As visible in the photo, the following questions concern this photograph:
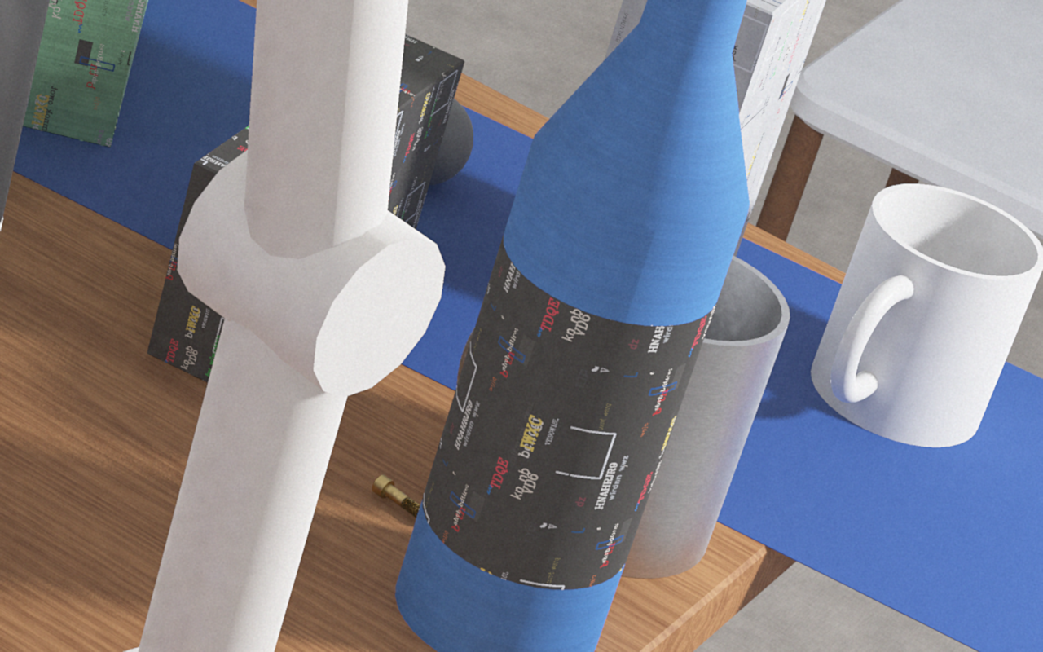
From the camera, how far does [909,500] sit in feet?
4.285

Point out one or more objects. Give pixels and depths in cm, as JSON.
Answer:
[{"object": "mug", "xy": [926, 314], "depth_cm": 131.5}]

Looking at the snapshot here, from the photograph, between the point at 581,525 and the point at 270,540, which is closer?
the point at 270,540

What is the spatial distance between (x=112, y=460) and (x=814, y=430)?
0.314 meters

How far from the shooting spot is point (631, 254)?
1.042 meters

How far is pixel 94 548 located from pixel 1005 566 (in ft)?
1.239

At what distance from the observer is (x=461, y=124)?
1.405m

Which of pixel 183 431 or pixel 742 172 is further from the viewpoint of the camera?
pixel 183 431

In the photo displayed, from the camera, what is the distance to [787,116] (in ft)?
11.950

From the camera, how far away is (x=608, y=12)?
3.756 meters

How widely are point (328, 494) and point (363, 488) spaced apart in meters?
0.016

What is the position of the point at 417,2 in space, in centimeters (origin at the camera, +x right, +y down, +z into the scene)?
(-11.8, -36.8, 363.8)

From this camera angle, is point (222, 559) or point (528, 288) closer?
point (222, 559)

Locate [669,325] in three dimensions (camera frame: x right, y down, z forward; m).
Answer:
(0.049, 0.000, 1.061)

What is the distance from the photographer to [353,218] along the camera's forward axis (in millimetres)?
897

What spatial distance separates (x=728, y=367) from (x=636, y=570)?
0.093 metres

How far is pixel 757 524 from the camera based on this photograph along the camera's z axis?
1.259 m

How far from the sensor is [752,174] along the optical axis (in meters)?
1.363
